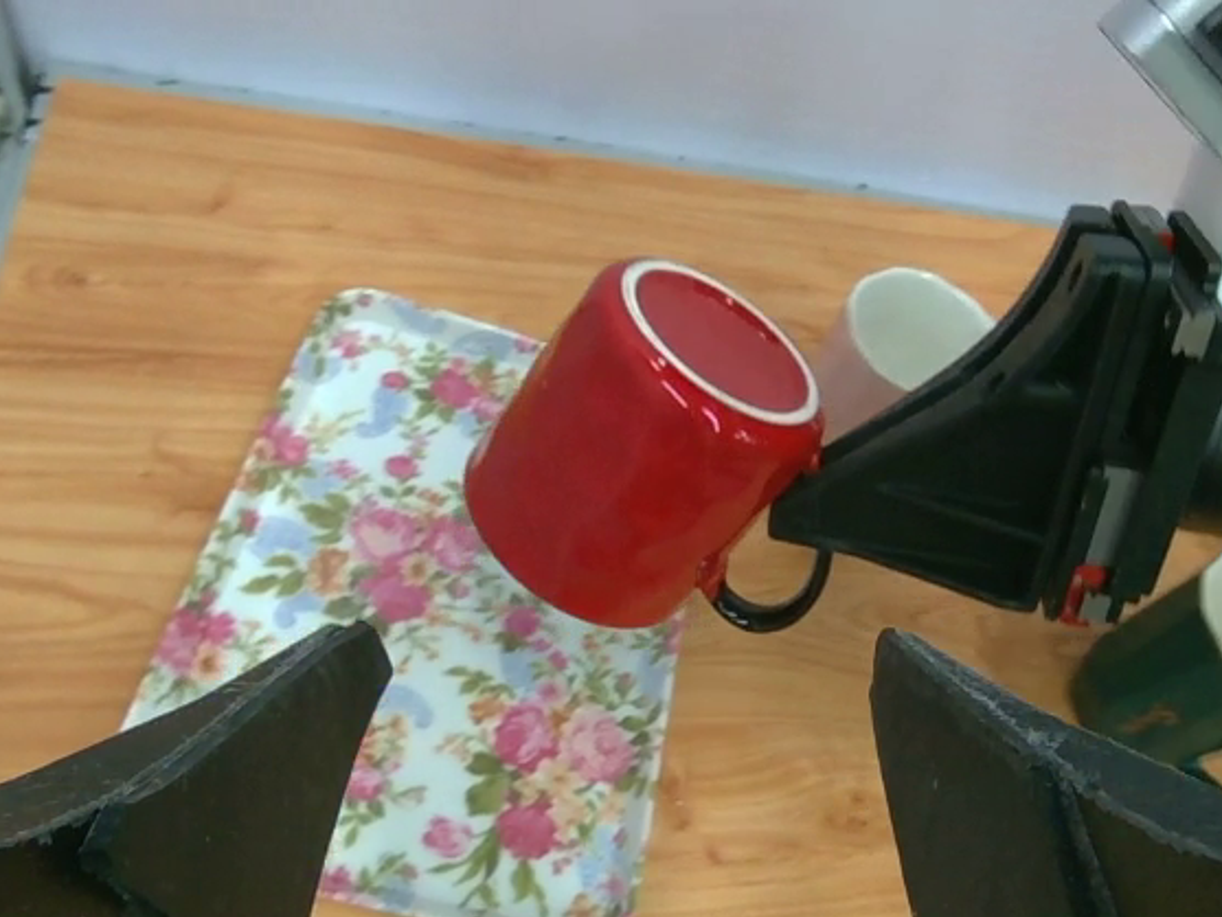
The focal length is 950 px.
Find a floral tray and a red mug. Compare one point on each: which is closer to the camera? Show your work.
Floral tray: pixel (492, 828), depth: about 39.4 cm
Red mug: pixel (654, 437), depth: about 25.4 cm
Depths: 25.4 < 39.4
Closer to the camera: red mug
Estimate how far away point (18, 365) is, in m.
0.447
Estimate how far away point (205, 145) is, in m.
0.543
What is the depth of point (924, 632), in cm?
50.2
